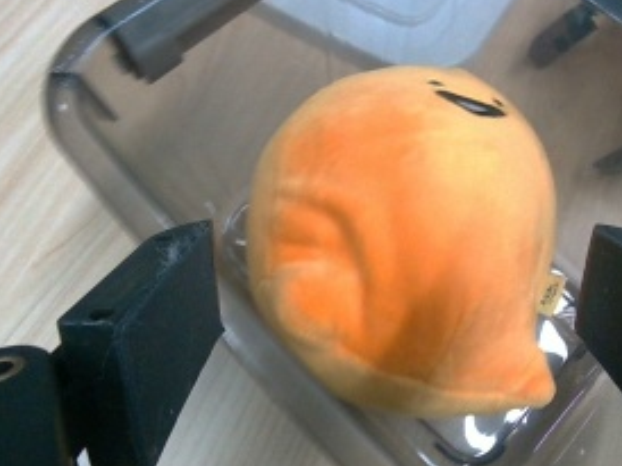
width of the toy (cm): 10.9
